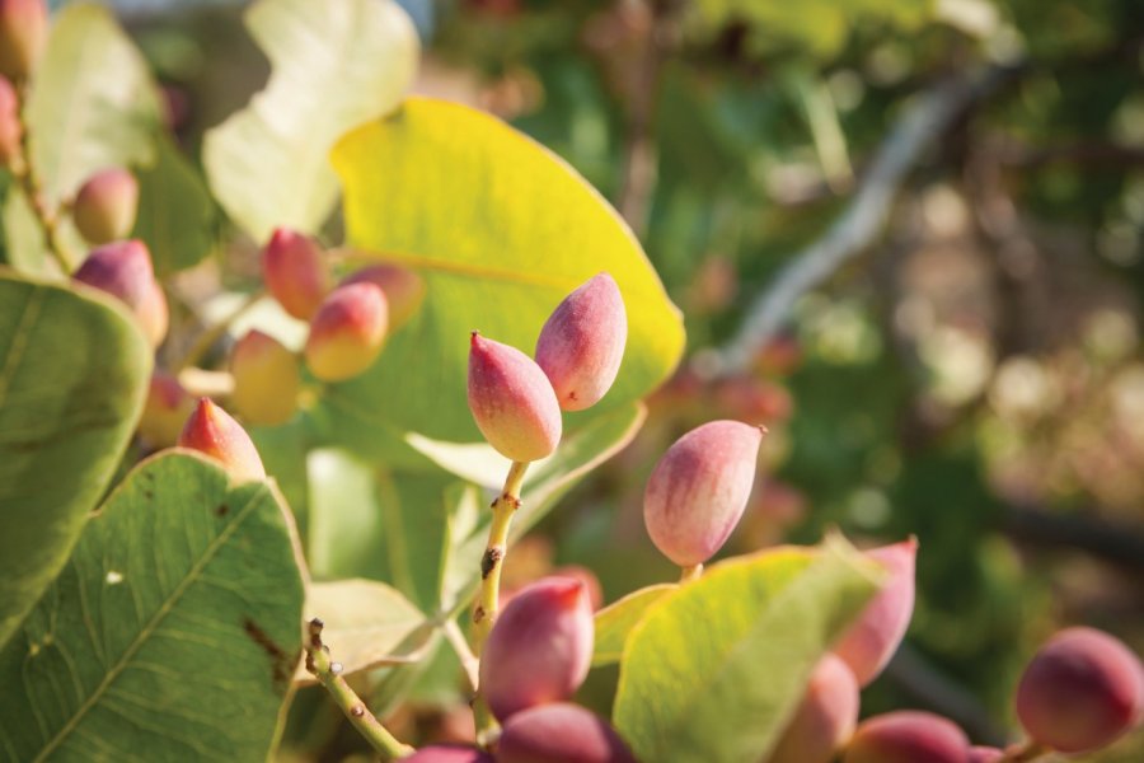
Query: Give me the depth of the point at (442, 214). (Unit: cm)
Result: 28.7 centimeters
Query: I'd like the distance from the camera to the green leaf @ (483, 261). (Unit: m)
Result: 0.286 meters
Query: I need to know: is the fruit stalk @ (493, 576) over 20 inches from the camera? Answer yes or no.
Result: no
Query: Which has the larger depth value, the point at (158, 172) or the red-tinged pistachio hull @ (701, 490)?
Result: the point at (158, 172)
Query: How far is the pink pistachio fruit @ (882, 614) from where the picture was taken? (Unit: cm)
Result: 21.6 centimeters
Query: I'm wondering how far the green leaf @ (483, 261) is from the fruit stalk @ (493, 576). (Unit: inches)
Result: 3.2 inches
